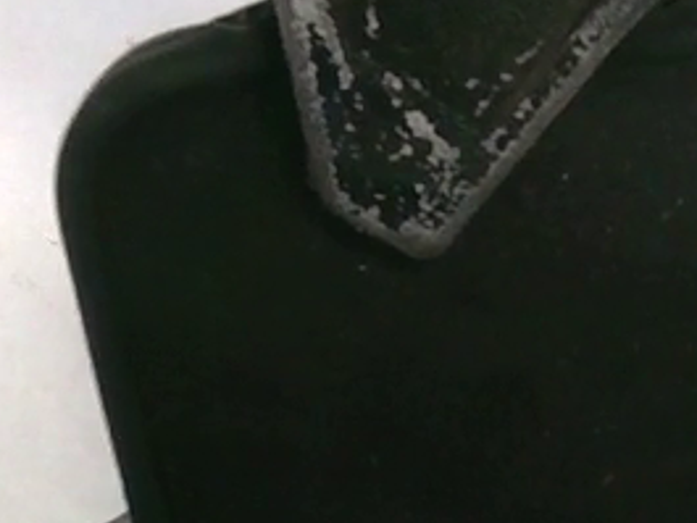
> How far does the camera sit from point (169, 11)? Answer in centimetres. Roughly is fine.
It's about 25 centimetres away.
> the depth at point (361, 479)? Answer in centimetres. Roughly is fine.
Point (361, 479) sits about 10 centimetres away.
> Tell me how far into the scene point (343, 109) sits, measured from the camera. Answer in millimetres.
Approximately 85 millimetres.
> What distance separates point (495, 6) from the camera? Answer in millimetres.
Estimated at 76 millimetres.
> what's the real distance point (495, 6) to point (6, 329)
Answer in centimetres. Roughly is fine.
roughly 20 centimetres
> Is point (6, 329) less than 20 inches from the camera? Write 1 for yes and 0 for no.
1
